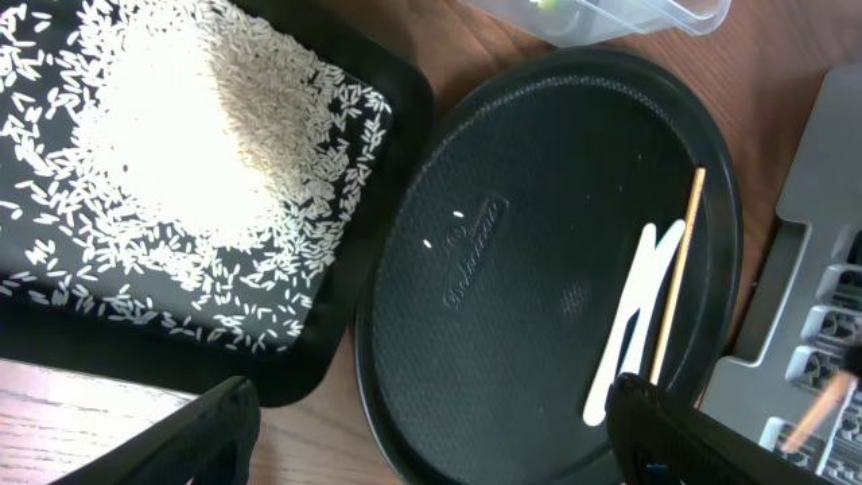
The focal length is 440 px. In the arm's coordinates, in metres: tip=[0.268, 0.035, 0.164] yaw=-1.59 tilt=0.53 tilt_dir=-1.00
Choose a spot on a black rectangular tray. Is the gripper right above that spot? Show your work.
Black rectangular tray: pixel (51, 337)
Where the gripper would land: (298, 254)
Offset right in the picture ≈ -0.113 m
Offset up in the picture ≈ -0.027 m
Picture right, in the arm's axes = (cos(yaw), sin(yaw)) = (cos(-1.59), sin(-1.59)) = (-0.019, -1.000)
Picture up, in the arm's axes = (-sin(yaw), cos(yaw)) = (1.000, -0.019)
Move = offset right × picture right + offset up × picture up = -0.113 × (-0.019, -1.000) + (-0.027) × (1.000, -0.019) = (-0.025, 0.114) m
New position = tip + move = (0.268, 0.035) + (-0.025, 0.114) = (0.243, 0.149) m
Distance to move = √((-0.025)² + 0.114²) = 0.117 m
Lined up (within 0.02 m)? 0.117 ≥ 0.02, so no
